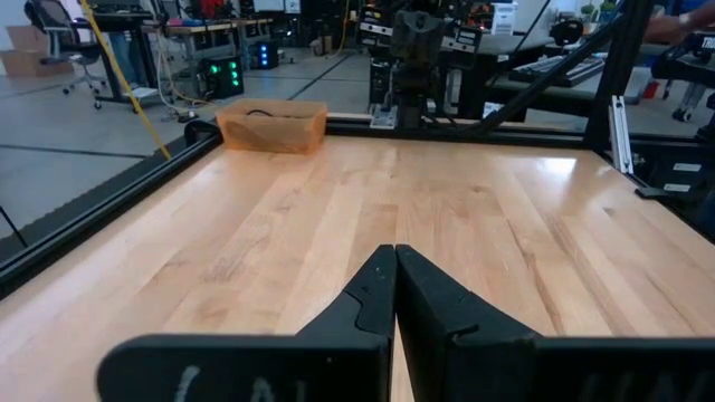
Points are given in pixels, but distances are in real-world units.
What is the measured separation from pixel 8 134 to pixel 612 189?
4.408m

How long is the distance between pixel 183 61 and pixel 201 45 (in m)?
0.324

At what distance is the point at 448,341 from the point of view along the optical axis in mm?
61

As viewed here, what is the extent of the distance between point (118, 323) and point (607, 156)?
78.6cm

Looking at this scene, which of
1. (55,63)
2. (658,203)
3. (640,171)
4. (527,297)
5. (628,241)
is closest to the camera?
(527,297)

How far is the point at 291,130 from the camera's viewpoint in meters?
0.635

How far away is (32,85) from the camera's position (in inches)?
189.00

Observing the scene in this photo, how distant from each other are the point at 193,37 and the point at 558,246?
5.045 meters

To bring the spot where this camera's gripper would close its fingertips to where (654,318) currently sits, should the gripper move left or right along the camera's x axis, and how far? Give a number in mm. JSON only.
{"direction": "right", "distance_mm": 248}

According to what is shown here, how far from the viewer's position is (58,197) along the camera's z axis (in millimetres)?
2205

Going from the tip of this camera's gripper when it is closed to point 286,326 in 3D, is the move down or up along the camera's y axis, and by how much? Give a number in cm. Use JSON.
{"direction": "down", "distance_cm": 8.3}

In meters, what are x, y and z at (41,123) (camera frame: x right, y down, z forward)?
(-3.087, -0.785, 3.465)

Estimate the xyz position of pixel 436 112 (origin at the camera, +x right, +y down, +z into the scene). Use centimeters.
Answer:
(17.0, -20.6, 81.0)

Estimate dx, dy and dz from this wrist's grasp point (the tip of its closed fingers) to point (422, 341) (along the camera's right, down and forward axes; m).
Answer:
(0.003, 0.010, -0.032)

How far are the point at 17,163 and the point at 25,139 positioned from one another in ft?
2.031

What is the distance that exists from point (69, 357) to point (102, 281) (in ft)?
0.294

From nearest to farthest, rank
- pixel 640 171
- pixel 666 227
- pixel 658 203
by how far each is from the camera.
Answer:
pixel 666 227, pixel 658 203, pixel 640 171

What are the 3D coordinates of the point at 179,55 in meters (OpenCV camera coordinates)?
(-2.221, -1.829, 4.397)

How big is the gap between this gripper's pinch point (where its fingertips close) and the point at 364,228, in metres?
0.331

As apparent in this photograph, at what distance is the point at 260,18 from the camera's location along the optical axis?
580.0cm

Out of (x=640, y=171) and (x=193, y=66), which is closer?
(x=640, y=171)

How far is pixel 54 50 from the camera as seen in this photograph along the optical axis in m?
4.462

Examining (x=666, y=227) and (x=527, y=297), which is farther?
(x=666, y=227)

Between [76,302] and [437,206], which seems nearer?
[76,302]

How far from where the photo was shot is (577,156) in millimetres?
666

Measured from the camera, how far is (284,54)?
6.719 meters

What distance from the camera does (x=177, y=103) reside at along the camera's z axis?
166.13 inches
